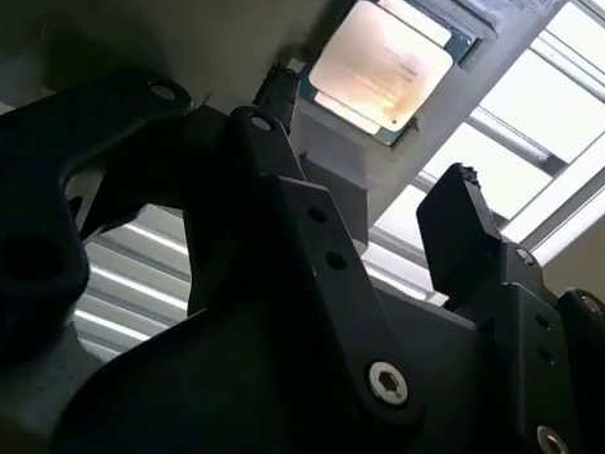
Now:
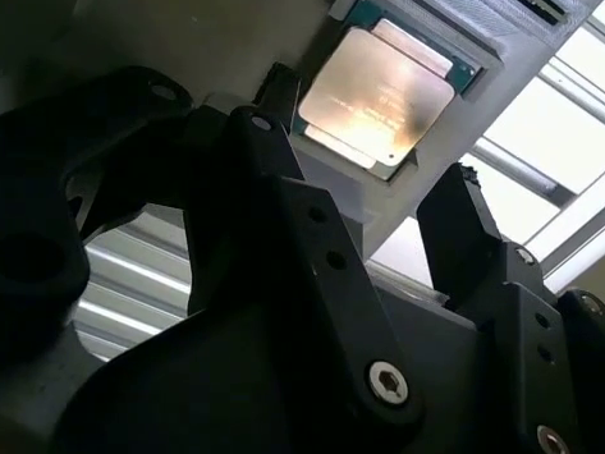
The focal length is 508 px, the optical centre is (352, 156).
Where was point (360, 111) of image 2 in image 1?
[365, 79]
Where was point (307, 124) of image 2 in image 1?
[317, 91]
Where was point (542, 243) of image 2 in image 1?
[537, 211]
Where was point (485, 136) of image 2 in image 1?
[481, 105]
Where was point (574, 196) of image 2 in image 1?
[566, 165]
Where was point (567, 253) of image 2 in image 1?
[559, 221]
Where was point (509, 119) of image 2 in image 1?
[504, 89]
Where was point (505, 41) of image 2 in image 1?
[499, 14]
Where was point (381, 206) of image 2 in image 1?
[384, 173]
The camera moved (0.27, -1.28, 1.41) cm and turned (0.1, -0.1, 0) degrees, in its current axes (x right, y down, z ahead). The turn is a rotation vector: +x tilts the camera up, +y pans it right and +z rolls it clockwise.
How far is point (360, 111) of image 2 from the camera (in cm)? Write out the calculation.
In image 1: (365, 79)
Lens distortion: small
Corrected for the turn = (365, 79) rotated by (-0.1, 0.1, 0) degrees = (366, 80)
Shift in y = 80 − 111 = -31 px
Pixels from centre = 80 − 156 = -76 px
Depth = (focal length × move down − pixels from centre × move ahead) ÷ shift = (508 × (-1.28) − (-76) × 1.41) ÷ (-31) = (-650.24 − (-107.16)) ÷ (-31) = -543.08 ÷ (-31) = 17.5 cm
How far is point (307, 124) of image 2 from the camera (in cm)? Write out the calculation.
In image 1: (317, 91)
Lens distortion: small
Corrected for the turn = (317, 91) rotated by (-0.1, 0.1, 0) degrees = (318, 92)
Shift in y = 92 − 124 = -32 px
Pixels from centre = 92 − 156 = -64 px
Depth = (focal length × move down − pixels from centre × move ahead) ÷ shift = (508 × (-1.28) − (-64) × 1.41) ÷ (-32) = (-650.24 − (-90.24)) ÷ (-32) = -560 ÷ (-32) = 17.5 cm
